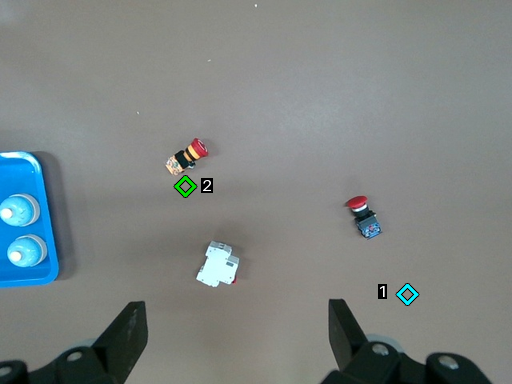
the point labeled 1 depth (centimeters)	63.1
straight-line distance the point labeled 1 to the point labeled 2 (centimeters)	50.0
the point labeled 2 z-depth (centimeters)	60.7
